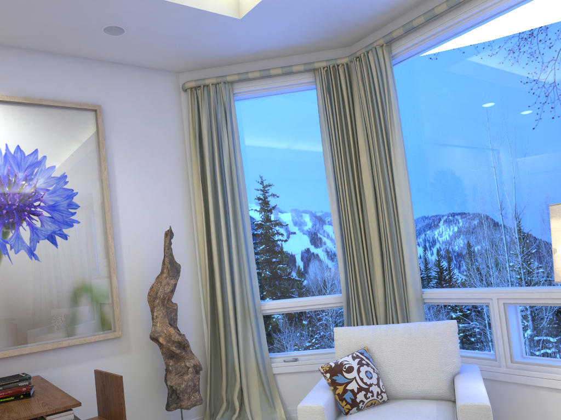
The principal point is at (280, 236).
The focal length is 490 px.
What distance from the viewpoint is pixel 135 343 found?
307 centimetres

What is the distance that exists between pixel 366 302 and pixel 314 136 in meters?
1.20

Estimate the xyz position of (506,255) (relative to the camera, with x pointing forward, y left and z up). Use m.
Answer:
(2.60, -1.21, -0.10)

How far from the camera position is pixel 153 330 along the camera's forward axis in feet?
9.64

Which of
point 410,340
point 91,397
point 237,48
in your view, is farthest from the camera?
point 237,48

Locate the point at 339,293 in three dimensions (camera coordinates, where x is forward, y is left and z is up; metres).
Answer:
(3.34, -0.41, -0.40)

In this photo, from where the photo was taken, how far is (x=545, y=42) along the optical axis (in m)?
2.38

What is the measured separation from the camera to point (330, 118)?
3262 mm

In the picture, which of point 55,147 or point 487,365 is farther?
point 55,147

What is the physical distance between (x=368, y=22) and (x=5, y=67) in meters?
2.17

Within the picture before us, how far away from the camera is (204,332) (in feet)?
11.0

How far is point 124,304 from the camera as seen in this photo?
306 centimetres

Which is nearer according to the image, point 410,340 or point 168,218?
point 410,340

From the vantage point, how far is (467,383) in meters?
2.19

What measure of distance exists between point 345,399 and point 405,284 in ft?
3.28

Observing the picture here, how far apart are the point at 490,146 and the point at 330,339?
61.8 inches

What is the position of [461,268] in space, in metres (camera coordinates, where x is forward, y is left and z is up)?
(2.82, -1.05, -0.19)

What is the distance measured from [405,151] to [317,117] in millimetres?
688

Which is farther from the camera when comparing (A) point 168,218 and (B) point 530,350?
(A) point 168,218

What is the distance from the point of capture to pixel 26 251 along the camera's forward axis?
275cm

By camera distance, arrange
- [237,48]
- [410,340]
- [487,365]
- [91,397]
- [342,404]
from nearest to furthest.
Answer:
[342,404] < [410,340] < [487,365] < [91,397] < [237,48]

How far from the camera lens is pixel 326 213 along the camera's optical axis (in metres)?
3.37

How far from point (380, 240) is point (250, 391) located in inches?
51.8
